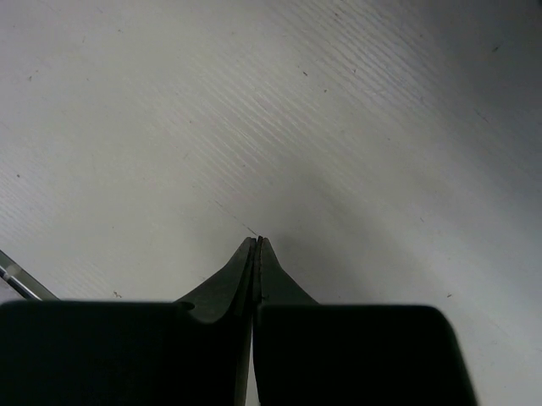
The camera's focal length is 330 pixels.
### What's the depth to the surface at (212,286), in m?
approximately 0.091m

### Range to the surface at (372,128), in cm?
approximately 17.6cm

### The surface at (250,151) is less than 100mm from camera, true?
no

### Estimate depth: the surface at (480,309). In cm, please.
approximately 19.3cm

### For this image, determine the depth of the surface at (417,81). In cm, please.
approximately 16.5cm

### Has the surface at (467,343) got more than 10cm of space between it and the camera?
yes

